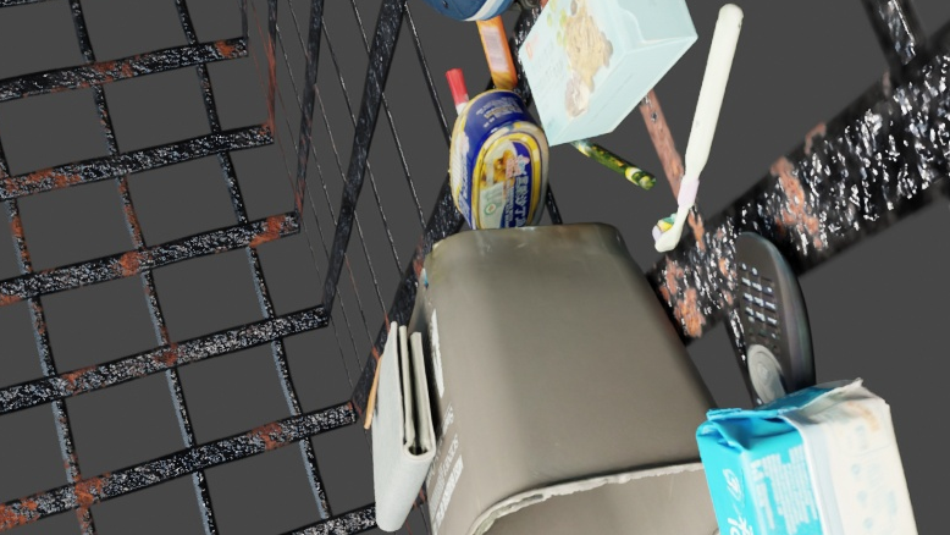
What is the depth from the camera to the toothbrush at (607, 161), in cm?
82.5
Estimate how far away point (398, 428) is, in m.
0.76
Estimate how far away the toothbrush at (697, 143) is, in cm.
66.0
